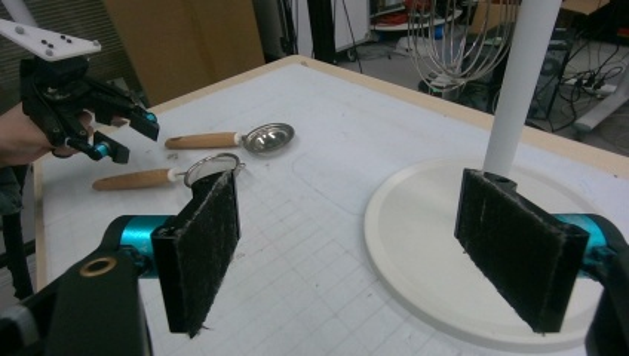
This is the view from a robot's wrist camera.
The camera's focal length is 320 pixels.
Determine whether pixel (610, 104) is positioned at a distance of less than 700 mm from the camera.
nope
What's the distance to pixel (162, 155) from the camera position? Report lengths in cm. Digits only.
48.3
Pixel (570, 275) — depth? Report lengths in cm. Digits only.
6.5
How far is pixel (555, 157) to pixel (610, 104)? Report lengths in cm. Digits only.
151.3
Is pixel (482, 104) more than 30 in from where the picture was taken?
yep
